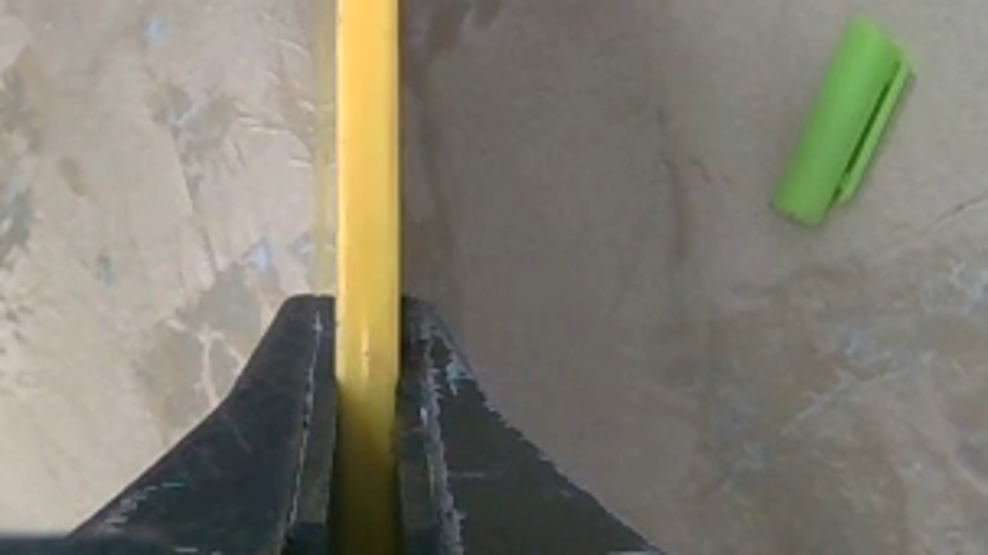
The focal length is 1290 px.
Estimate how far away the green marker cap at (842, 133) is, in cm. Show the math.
True span ~ 4.1 cm
Endpoints: (804, 223), (886, 31)
Apparent span = sqrt((886 - 804)**2 + (223 - 31)**2) = 209 px
Depth = focal length * true span / apparent span = 1290 * 4.1 / 209 = 25.3 cm
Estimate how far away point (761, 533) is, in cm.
26.4
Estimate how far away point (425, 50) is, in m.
0.32
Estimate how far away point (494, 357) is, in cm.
29.8
